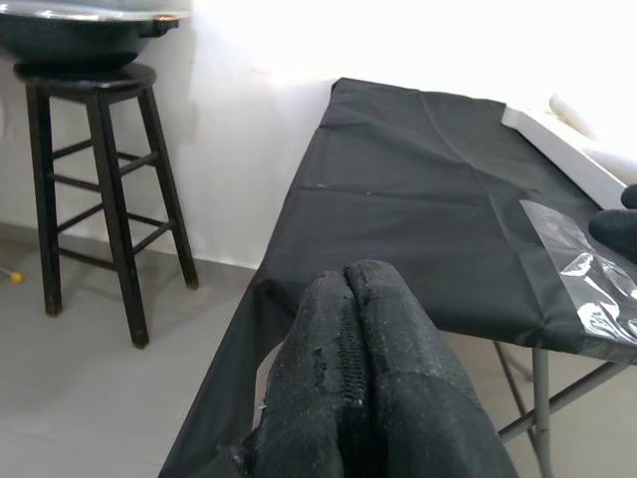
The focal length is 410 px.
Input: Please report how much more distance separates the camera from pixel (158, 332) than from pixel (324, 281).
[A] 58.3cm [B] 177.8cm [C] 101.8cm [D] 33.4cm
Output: [C] 101.8cm
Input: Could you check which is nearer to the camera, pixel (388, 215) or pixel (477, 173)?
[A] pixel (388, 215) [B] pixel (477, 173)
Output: [A] pixel (388, 215)
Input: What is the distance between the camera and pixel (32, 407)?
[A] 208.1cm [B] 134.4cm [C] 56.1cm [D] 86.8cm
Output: [D] 86.8cm
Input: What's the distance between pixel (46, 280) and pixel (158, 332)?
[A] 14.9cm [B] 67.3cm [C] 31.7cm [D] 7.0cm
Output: [C] 31.7cm
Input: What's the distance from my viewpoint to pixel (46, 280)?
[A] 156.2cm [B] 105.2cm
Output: [B] 105.2cm
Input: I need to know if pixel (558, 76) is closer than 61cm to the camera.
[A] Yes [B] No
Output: [B] No
